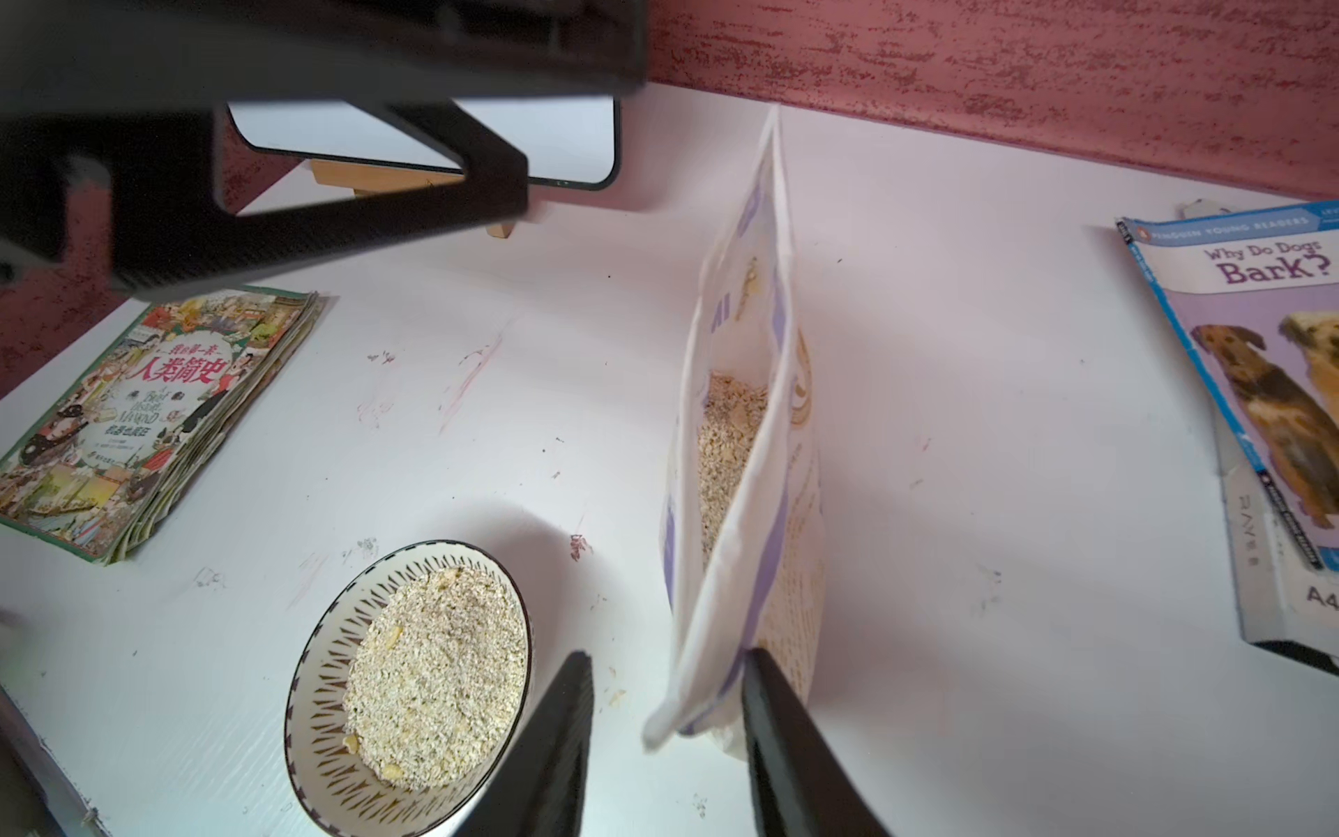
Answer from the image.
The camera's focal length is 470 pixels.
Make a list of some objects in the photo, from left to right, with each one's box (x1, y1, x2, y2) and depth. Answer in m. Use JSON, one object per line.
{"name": "patterned bowl", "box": [284, 541, 533, 837], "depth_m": 0.202}
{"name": "oats", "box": [344, 568, 527, 790], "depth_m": 0.212}

